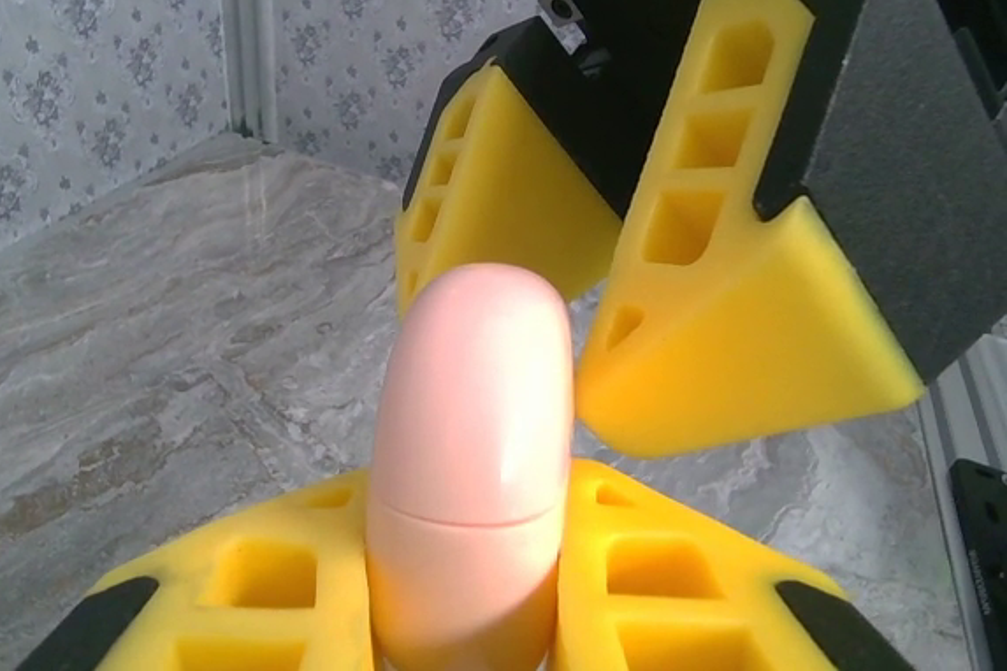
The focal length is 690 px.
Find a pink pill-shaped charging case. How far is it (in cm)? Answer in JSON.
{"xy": [470, 469], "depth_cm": 6.3}
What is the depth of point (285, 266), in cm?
59.8
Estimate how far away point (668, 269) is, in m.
0.08
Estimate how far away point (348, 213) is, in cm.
67.9
